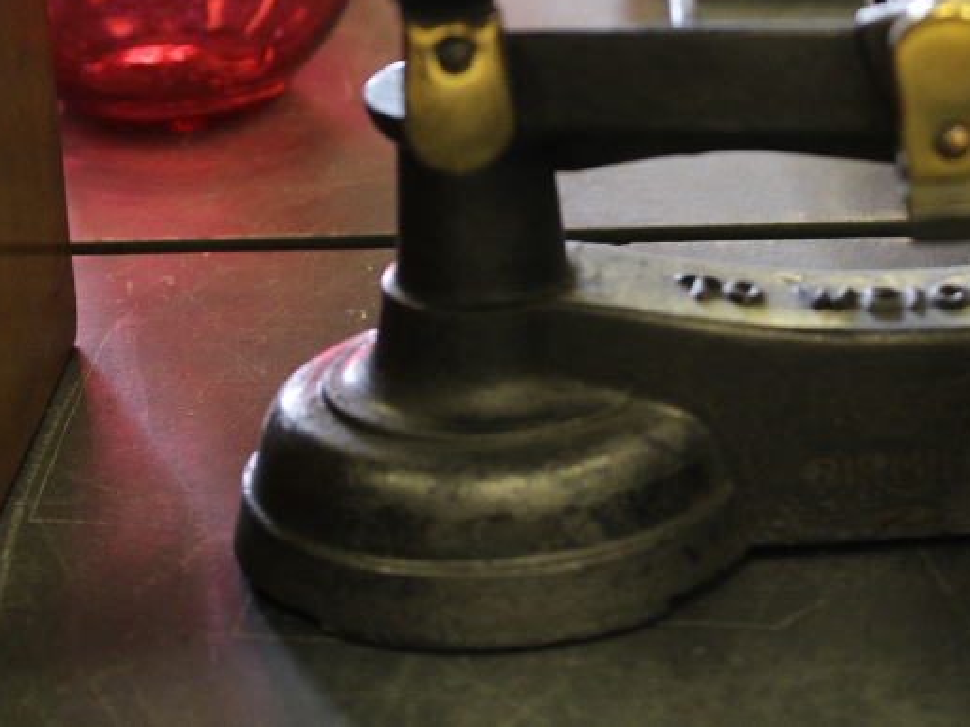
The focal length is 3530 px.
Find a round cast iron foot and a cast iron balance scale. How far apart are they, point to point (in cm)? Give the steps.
Round cast iron foot: pixel (478, 512), depth ≈ 87.4 cm
Cast iron balance scale: pixel (927, 372), depth ≈ 89.9 cm
Gap in the image plane ≈ 11.7 cm
Depth gap = 89.9 - 87.4 = 2.5 cm
Straight-line distance = √(gap in the image plane² + depth gap²) = √(11.7² + 2.5²) = 12.0 cm
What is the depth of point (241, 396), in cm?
99.5
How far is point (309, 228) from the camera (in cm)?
108.6
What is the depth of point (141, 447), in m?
0.975
